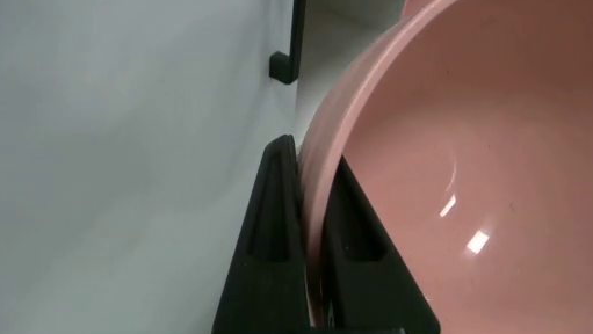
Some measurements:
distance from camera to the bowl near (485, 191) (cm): 16
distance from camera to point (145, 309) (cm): 34
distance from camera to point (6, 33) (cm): 14
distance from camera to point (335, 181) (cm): 10
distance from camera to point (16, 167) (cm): 17
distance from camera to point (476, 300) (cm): 16
